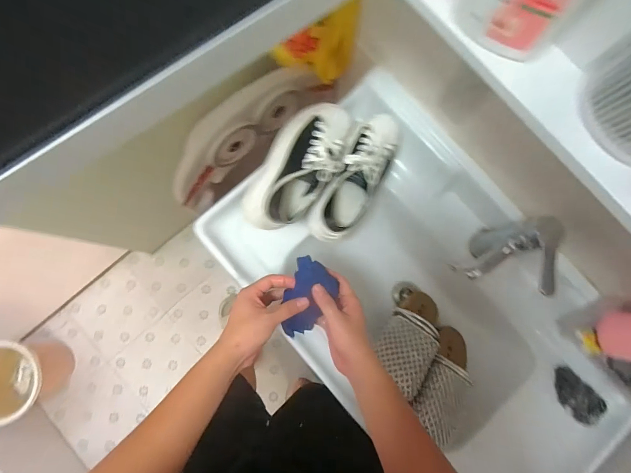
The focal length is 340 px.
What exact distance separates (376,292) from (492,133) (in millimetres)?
422

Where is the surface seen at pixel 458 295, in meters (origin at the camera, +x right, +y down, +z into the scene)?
(0.308, 0.127, 0.725)

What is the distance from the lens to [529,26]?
0.30 meters

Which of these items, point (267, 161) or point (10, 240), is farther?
point (10, 240)

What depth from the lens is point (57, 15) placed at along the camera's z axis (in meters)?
0.36

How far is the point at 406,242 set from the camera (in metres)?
0.78

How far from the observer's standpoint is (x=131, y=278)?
1.40m

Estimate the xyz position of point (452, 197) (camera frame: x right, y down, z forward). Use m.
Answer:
(0.287, -0.082, 0.702)

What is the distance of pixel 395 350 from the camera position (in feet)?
2.11

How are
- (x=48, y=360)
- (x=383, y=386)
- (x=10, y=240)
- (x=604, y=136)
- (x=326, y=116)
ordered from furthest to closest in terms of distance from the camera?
1. (x=10, y=240)
2. (x=48, y=360)
3. (x=326, y=116)
4. (x=383, y=386)
5. (x=604, y=136)

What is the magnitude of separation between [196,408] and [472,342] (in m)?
0.56

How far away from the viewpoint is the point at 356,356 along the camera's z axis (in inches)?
17.76

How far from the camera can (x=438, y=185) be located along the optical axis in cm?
71.1

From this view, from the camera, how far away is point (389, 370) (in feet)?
2.07

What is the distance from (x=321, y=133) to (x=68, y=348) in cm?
143.3

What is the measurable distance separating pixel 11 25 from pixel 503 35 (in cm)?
46.5

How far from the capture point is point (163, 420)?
38.3cm

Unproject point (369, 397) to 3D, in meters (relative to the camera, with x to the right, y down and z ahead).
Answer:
(0.071, 0.210, 0.440)

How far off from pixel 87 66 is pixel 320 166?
0.34 m

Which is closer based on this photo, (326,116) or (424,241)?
(326,116)

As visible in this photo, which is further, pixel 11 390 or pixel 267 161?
pixel 11 390

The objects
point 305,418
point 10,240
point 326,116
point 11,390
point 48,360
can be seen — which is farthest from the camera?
point 10,240

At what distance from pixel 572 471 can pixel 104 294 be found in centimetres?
155.6
